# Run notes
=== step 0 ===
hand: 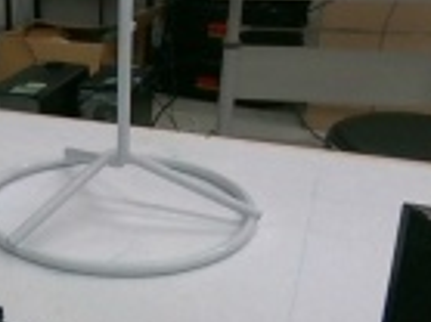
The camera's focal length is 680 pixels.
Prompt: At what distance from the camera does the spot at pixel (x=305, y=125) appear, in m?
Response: About 2.60m.

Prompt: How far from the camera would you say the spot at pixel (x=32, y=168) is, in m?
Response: About 0.37m.

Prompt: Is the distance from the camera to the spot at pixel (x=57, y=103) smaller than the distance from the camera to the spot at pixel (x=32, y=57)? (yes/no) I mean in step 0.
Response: Yes.

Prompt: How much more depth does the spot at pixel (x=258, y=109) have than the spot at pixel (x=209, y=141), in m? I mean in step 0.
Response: About 2.28m.

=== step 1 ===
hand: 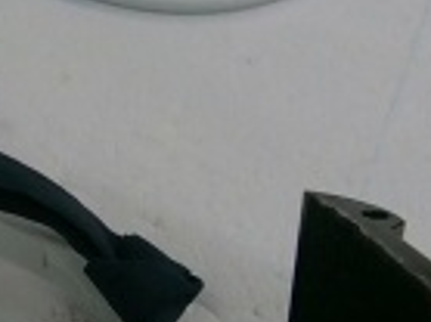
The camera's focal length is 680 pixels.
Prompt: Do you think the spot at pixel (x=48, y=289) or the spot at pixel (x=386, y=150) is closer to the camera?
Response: The spot at pixel (x=48, y=289).

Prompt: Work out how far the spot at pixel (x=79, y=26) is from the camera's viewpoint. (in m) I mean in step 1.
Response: About 0.19m.

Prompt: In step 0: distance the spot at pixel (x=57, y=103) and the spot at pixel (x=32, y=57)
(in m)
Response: About 0.94m.

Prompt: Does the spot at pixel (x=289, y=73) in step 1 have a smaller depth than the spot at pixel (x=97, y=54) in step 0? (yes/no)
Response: Yes.

